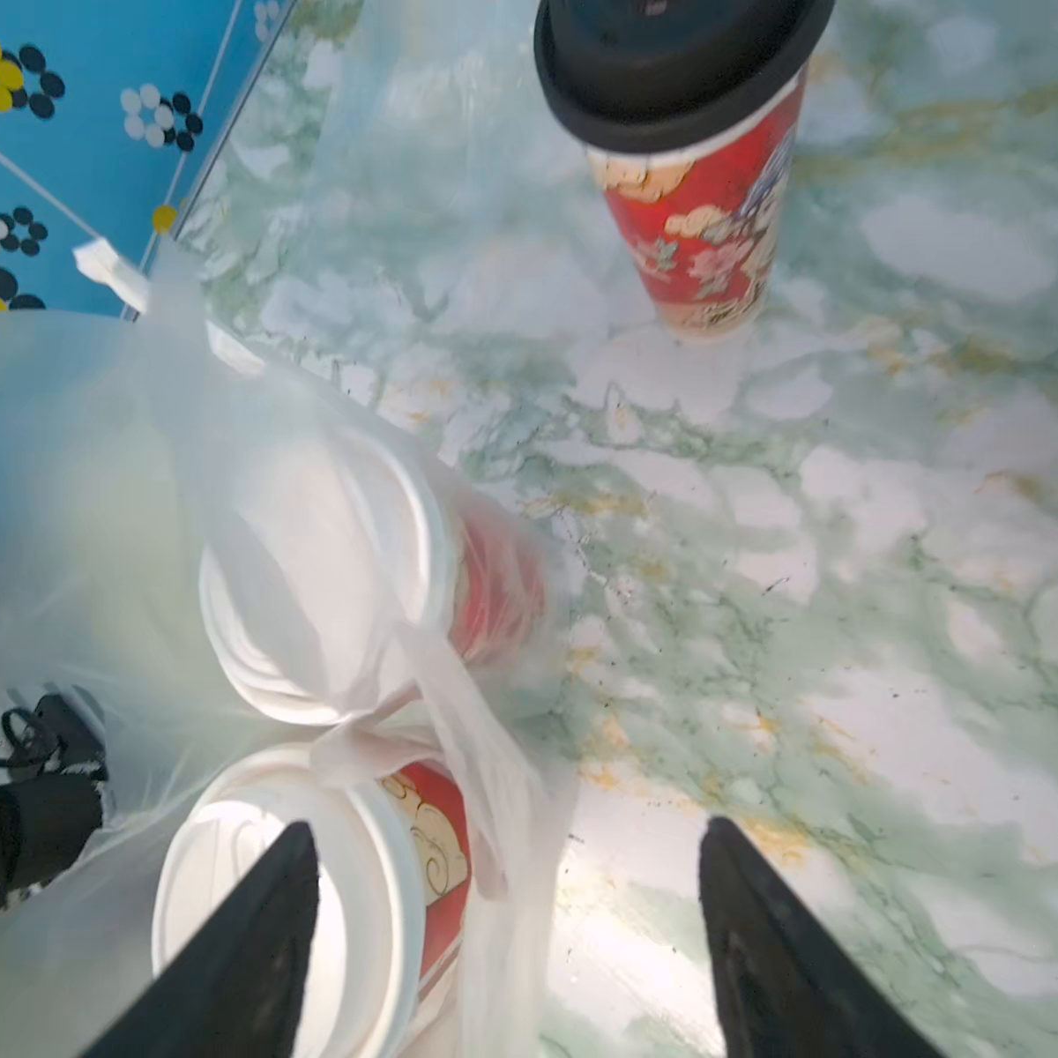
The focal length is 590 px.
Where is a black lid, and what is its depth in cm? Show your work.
Pixel: (654, 71)
Edge pixels: (540, 77), (792, 77)
Apparent span = 792 − 540 = 252 px
Real span ≈ 7.4 cm
Distance = focal length × real span ÷ apparent span = 590 × 7.4 ÷ 252 = 17.3 cm
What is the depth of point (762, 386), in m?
0.31
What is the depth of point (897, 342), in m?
0.29
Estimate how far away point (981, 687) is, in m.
0.25
